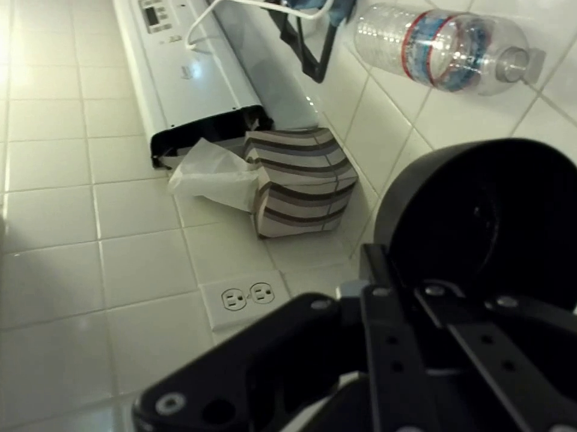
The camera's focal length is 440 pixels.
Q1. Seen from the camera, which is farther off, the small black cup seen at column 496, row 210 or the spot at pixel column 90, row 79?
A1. spot at pixel column 90, row 79

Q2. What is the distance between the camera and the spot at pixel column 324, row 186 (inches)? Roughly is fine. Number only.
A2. 23

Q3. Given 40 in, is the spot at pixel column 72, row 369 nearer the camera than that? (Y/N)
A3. Y

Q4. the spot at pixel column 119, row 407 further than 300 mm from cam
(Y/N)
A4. Y

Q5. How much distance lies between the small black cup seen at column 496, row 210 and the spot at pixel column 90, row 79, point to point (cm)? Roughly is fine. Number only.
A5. 85

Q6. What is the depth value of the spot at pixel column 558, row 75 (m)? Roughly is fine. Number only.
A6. 0.33

